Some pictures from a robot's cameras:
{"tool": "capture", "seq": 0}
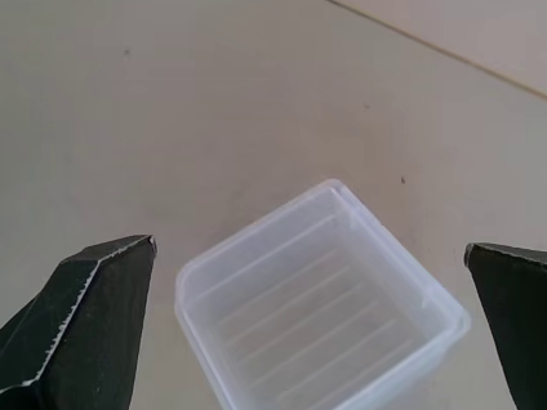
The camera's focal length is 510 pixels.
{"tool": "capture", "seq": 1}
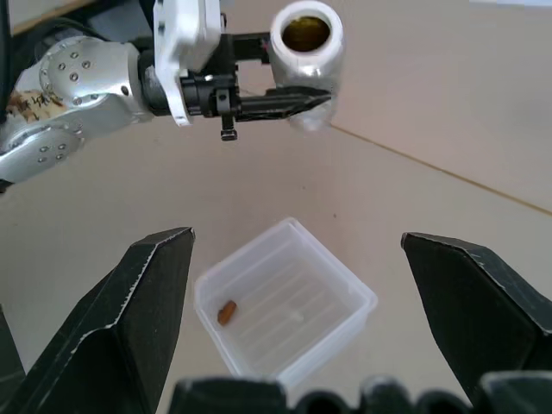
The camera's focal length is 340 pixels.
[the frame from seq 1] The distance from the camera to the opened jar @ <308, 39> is 224 mm.
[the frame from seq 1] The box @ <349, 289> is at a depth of 269 mm.
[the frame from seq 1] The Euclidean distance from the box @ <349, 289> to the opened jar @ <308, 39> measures 185 mm.
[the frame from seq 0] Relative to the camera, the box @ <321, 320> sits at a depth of 258 mm.
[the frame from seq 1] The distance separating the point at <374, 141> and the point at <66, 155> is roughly 296 mm.
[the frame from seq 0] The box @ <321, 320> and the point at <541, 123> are 178 mm apart.
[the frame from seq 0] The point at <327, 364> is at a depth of 243 mm.
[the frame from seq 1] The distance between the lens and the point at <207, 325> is 276 mm.
